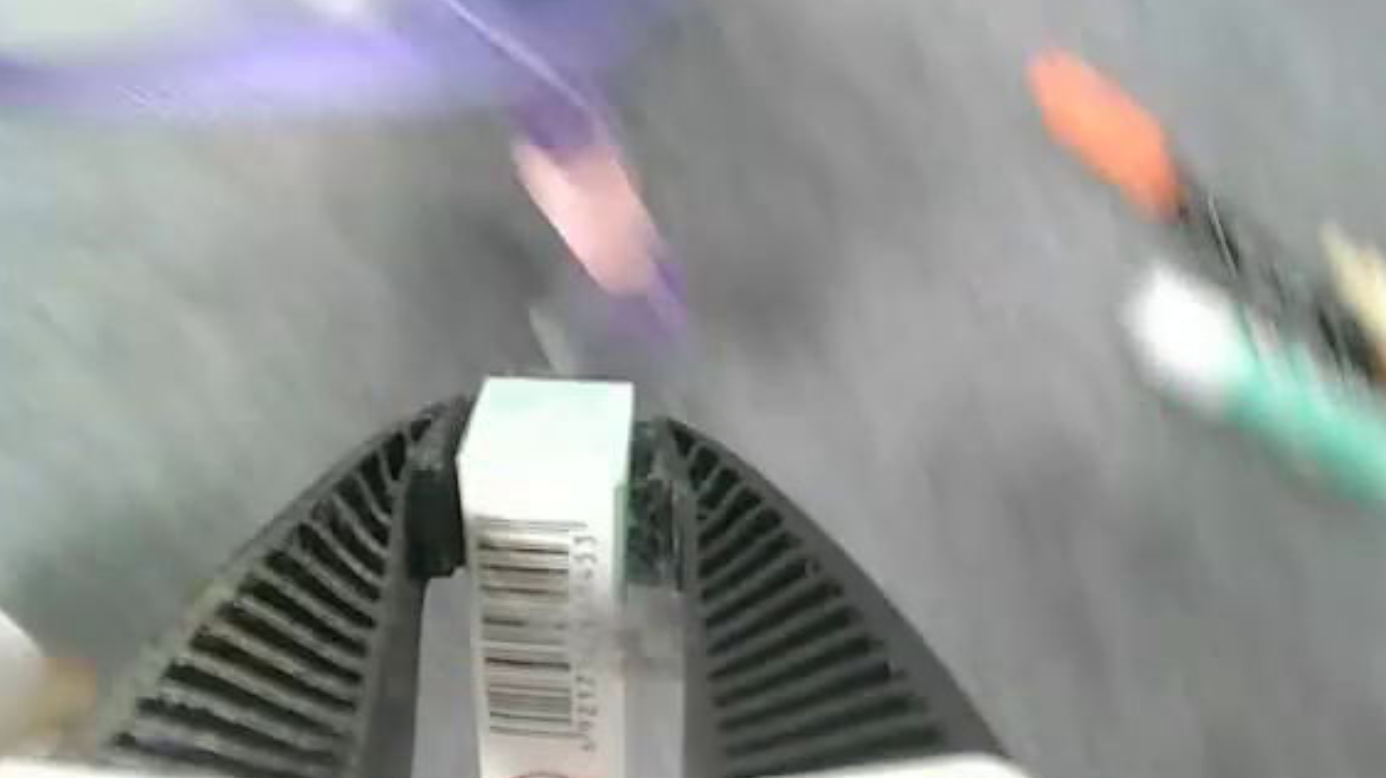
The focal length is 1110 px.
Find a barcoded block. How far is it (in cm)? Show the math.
Position in the image: (537, 624)
Edges: (471, 615), (619, 615)
Apparent span = 619 − 471 = 148 px
Physical span ≈ 1.6 cm
Depth = focal length × physical span / apparent span = 1110 × 1.6 / 148 = 12.0 cm
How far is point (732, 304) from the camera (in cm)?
31.1
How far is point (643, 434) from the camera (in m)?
0.126
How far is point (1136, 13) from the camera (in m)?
0.330
